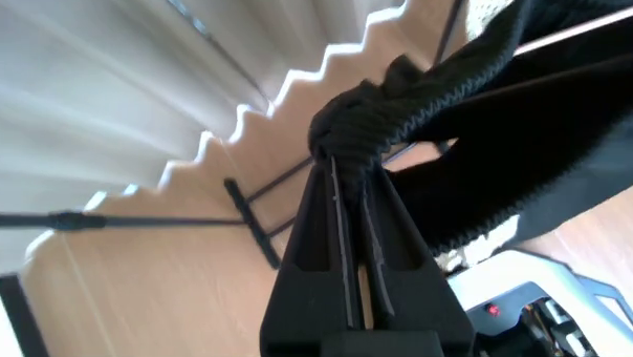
i need the depth for the spot at (x=24, y=186) 1.13 m
Please report the distance between the lens and the spot at (x=206, y=19). 0.91 m
Work out how far the spot at (x=292, y=125) is from the camera's viewpoint. 1.39 m
Can you tell how far the spot at (x=561, y=251) is from the camera? 1.12 m
Estimate the camera's range to the spot at (x=278, y=245). 1.31 m
